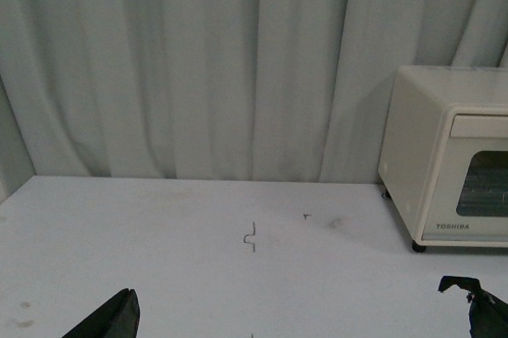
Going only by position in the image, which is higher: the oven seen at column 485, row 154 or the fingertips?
The oven seen at column 485, row 154 is higher in the image.
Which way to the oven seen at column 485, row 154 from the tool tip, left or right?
Should be right.
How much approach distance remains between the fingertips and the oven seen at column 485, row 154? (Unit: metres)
Close to 0.340 metres.
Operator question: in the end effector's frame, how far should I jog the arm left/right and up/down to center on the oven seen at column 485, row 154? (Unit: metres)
You'd move 0.242 metres to the right and 0.106 metres down.
